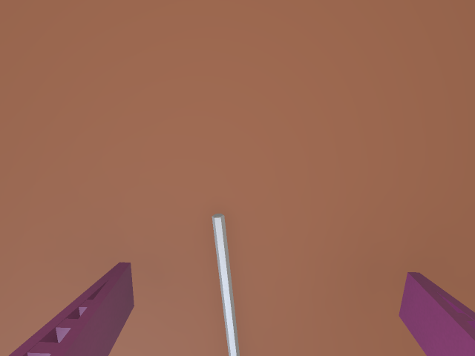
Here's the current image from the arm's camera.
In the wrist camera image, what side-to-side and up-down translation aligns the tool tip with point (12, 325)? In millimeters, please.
103 to the left; 24 down
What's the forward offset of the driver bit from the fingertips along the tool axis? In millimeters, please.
6
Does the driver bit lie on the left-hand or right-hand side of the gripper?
left
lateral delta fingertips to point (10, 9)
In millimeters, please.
82 to the left
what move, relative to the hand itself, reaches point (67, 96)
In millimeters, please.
68 to the left; 66 up; 11 forward
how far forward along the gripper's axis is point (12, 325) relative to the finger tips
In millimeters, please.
8
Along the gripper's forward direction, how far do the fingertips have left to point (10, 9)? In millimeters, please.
11
